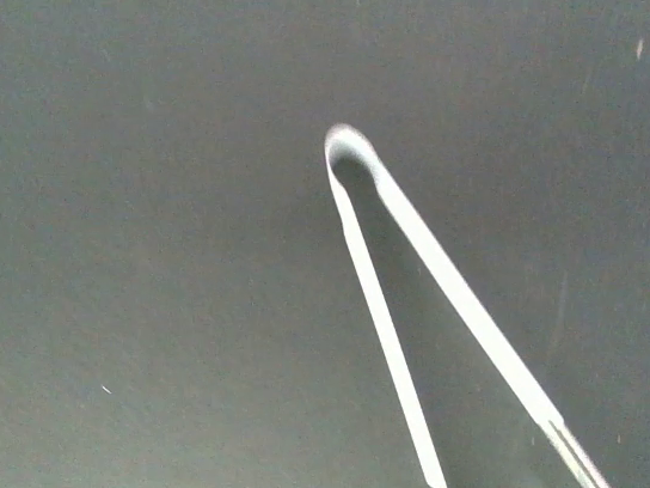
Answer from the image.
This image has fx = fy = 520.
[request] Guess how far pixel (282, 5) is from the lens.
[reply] About 22.9 centimetres.
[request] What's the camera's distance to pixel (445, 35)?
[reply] About 23.0 centimetres.
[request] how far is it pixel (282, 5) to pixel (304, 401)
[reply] About 16.9 centimetres.
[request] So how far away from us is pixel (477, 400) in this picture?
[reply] About 20.7 centimetres.
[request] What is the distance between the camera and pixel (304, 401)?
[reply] About 20.4 centimetres.
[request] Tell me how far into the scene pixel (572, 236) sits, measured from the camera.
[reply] About 21.9 centimetres.
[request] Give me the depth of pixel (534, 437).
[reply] About 20.6 centimetres.
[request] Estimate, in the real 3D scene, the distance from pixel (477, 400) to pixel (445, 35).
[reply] About 15.8 centimetres.
